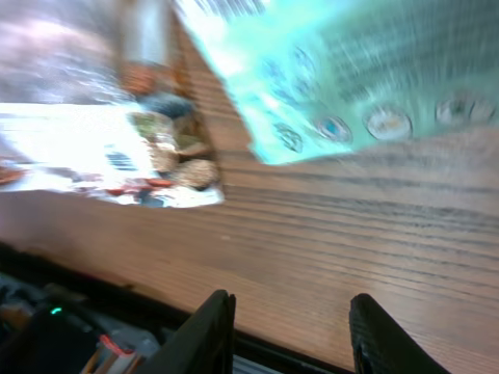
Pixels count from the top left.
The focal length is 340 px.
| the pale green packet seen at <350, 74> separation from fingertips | 65 millimeters |
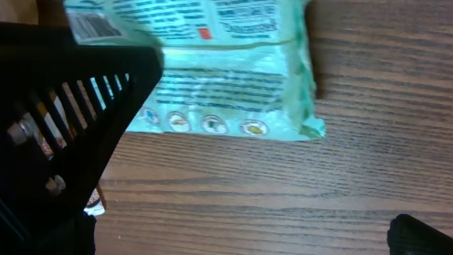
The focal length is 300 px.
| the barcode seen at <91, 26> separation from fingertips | 113 millimeters |
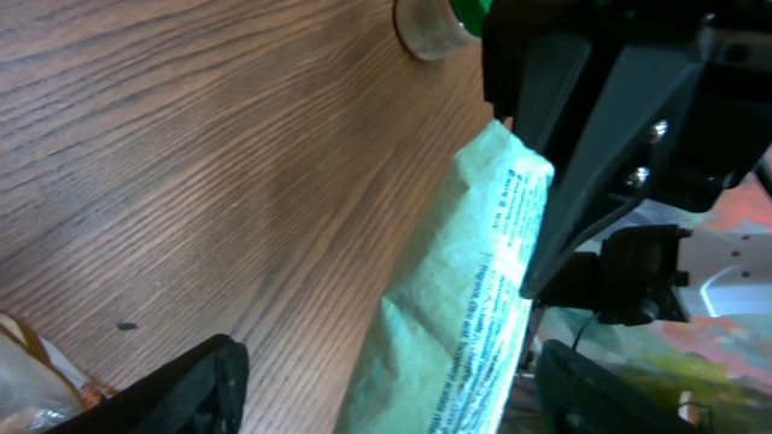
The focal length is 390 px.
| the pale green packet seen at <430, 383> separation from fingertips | 17 millimeters |
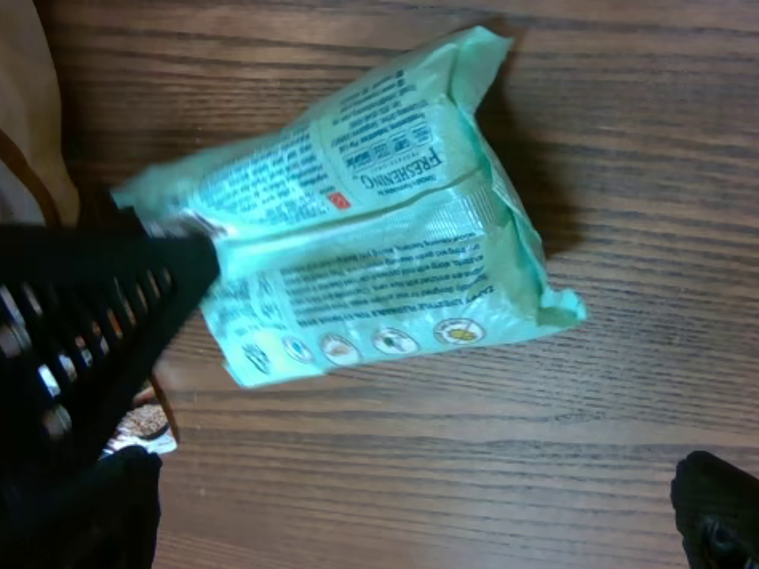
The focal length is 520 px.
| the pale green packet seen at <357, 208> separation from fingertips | 65 millimeters |
